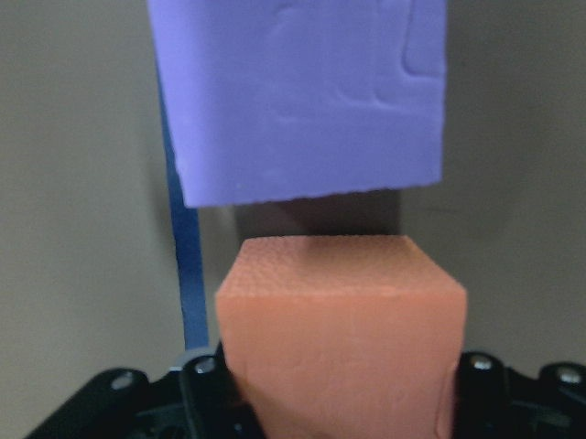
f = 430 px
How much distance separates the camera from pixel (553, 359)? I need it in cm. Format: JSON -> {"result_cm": 17.9}
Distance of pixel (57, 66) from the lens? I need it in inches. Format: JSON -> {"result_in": 5.7}
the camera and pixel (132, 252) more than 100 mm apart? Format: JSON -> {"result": true}
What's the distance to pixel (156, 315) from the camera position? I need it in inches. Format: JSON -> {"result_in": 6.8}
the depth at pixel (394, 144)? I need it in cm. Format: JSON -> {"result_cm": 9.0}
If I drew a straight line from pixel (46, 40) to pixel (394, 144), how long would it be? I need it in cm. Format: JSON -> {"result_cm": 12.5}
